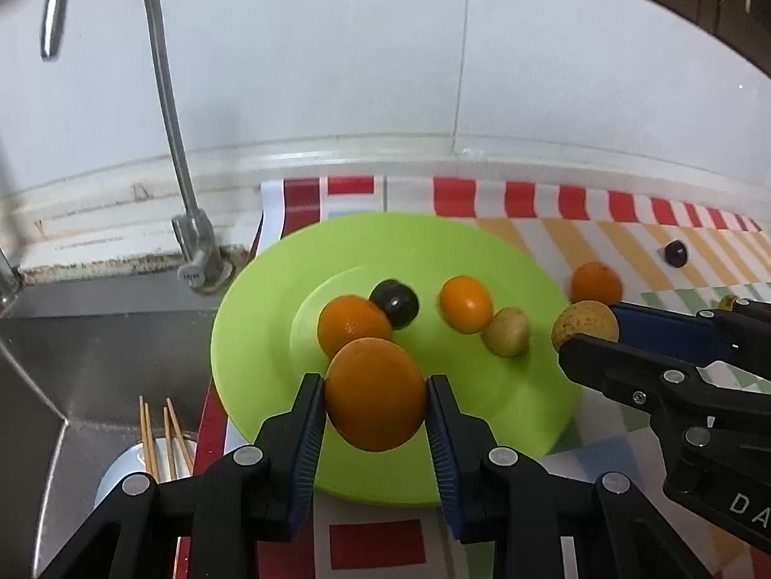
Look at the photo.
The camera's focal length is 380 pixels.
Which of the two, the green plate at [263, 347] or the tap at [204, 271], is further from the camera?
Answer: tap
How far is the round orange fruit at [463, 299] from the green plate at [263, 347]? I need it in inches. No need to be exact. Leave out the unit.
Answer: 5
